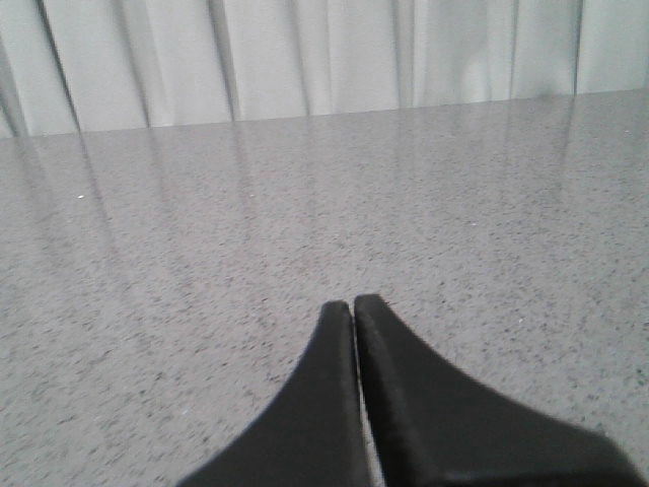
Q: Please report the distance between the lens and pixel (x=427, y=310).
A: 28.2 cm
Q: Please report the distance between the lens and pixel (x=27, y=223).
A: 44.8 cm
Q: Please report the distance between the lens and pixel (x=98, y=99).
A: 72.6 cm
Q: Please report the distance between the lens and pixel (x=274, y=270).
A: 33.7 cm
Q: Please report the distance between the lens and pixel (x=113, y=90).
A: 72.1 cm
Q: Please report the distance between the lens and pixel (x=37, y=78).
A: 71.4 cm
